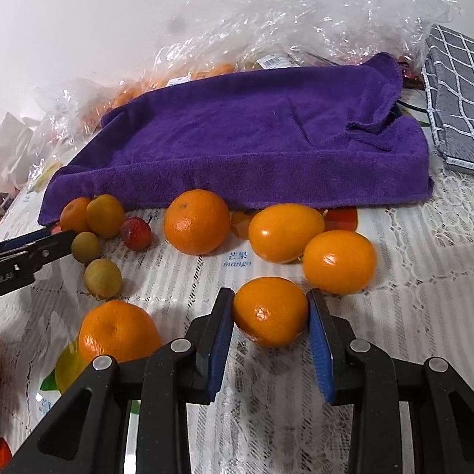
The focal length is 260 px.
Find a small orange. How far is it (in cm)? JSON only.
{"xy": [270, 310], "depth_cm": 9.9}
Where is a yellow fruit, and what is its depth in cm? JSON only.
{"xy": [85, 247], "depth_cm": 16.7}
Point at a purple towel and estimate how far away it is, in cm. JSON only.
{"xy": [248, 143], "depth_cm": 23.1}
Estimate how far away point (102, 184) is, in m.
0.191
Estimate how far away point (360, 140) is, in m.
0.201
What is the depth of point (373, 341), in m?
0.111
